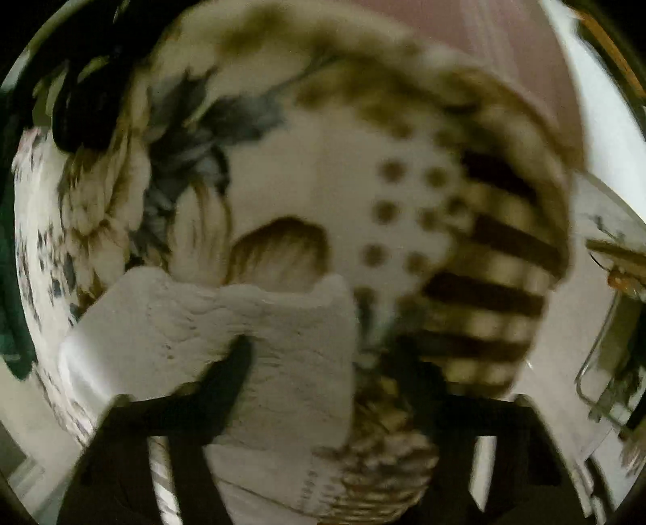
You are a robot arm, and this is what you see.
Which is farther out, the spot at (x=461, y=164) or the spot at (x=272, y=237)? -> the spot at (x=272, y=237)
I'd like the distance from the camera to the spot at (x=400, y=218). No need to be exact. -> 81 millimetres
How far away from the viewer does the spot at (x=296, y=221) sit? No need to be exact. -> 92 millimetres
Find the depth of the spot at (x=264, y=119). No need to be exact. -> 80 millimetres
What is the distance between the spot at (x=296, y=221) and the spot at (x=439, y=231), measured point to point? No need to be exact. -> 52 millimetres
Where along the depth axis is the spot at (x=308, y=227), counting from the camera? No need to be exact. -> 91 millimetres
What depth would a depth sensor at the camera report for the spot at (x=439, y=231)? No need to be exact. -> 79 millimetres
